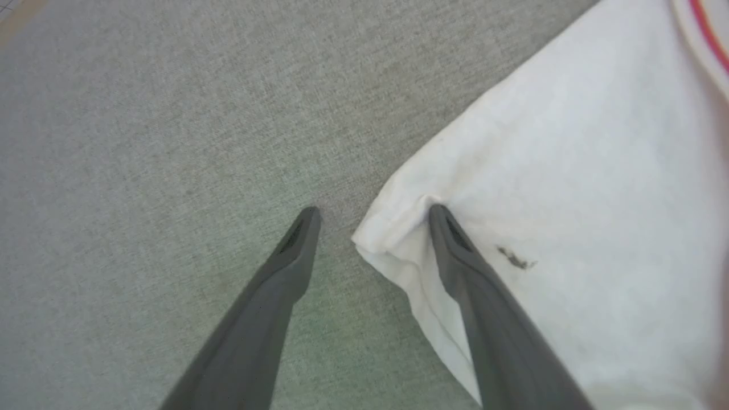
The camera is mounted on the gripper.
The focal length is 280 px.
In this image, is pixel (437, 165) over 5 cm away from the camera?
yes
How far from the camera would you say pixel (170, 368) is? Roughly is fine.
Roughly 12 cm.
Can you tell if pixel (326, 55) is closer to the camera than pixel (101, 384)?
yes
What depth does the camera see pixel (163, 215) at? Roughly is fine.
It's 12 cm away.
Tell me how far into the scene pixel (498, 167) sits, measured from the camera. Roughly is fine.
Pixel (498, 167) sits about 9 cm away.
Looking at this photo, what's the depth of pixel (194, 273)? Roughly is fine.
Roughly 11 cm.
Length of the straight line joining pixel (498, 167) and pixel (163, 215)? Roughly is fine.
Around 13 cm.
